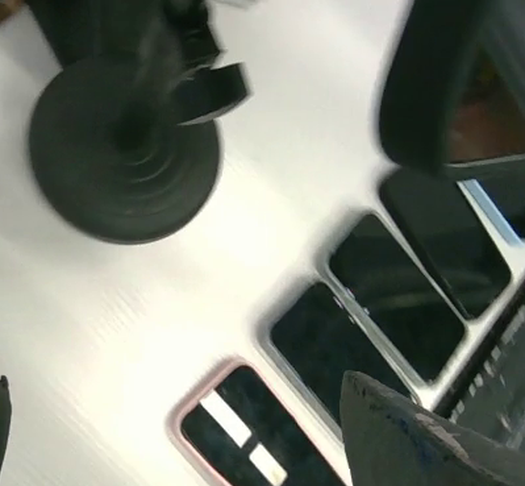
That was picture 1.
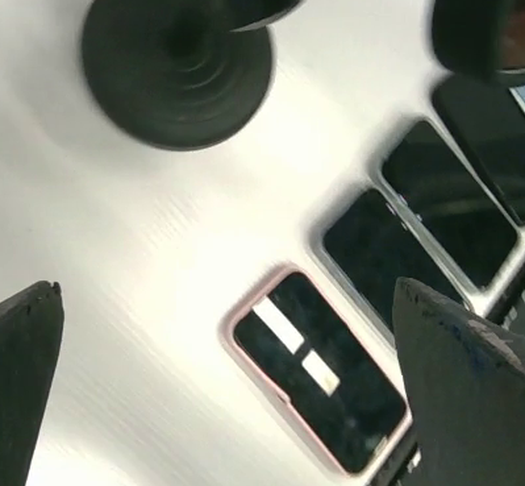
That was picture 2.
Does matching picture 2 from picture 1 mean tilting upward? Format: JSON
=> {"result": "no"}
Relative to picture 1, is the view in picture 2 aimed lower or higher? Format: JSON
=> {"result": "lower"}
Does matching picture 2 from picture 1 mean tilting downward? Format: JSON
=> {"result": "yes"}
